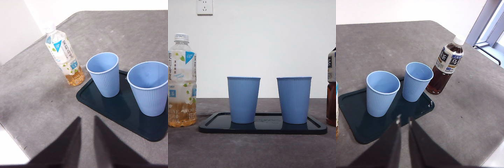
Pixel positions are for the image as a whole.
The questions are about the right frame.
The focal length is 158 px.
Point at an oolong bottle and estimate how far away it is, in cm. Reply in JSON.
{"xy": [446, 66], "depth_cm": 46.6}
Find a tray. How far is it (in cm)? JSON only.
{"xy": [357, 115], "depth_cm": 42.4}
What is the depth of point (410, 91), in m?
0.471
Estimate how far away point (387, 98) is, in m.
0.376
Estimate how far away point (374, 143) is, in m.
0.084
